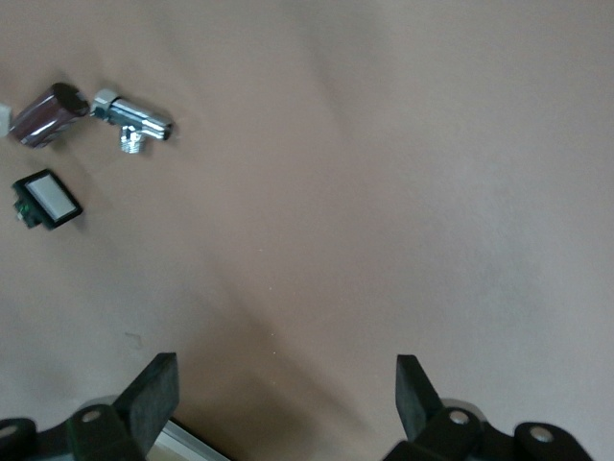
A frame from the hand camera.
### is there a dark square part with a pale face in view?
Yes, there's one on the left side of the surface.

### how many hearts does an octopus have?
Three hearts

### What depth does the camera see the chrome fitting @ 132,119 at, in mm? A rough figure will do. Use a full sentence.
The range from the camera to the chrome fitting @ 132,119 is 285 millimeters.

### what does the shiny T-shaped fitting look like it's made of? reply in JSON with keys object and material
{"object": "T-shaped fitting", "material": "chrome-plated metal"}

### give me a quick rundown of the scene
A plain pinkish-beige surface with a few small parts grouped at the upper left: a glossy maroon cylinder, a shiny metal fitting and a dark square part with a light face. A bit of something white is cut off at the left edge. Two black gripper fingers reach in from the bottom, and the rest of the surface is mostly empty.

